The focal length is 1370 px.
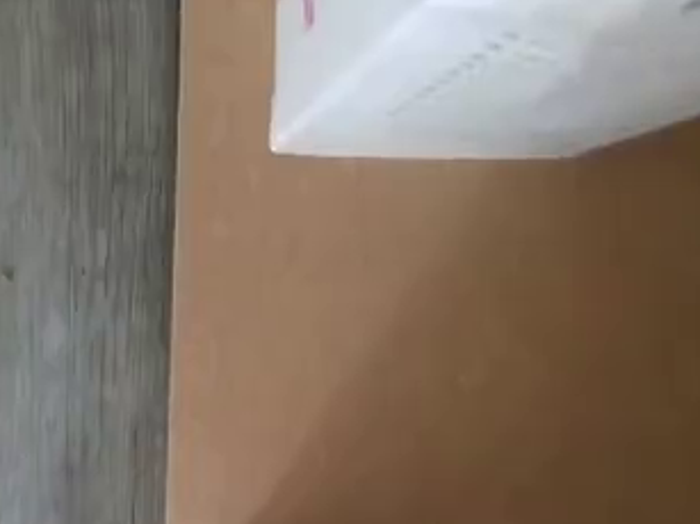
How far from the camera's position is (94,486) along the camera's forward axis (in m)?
0.35

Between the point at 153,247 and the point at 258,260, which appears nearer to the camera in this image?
the point at 258,260

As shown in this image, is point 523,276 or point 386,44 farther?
point 523,276

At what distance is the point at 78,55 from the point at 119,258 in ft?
0.17

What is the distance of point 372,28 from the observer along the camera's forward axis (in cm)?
18.1

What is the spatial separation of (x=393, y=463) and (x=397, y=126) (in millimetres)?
78

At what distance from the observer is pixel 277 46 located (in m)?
0.27

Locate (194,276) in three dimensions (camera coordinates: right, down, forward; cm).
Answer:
(-3.2, 0.3, 28.3)

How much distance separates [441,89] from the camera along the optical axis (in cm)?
20.4

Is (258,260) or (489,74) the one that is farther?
(258,260)

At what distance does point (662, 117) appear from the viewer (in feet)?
0.76

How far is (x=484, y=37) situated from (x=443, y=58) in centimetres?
1.6

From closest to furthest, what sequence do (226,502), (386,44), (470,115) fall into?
(386,44) → (470,115) → (226,502)

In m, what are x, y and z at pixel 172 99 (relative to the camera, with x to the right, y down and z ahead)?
(-0.046, -0.042, 0.354)

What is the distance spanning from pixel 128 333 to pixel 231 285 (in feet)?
0.24

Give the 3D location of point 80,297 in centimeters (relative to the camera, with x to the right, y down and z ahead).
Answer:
(-6.9, 0.9, 34.7)

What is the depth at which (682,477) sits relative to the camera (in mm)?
296

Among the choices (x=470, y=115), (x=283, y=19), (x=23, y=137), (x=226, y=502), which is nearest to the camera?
(x=470, y=115)

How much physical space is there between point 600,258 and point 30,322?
5.66 inches

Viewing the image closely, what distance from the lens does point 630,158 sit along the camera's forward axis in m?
0.30

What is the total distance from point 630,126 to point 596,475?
84 millimetres

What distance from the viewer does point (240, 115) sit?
28.6cm

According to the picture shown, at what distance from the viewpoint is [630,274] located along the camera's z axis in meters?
0.30
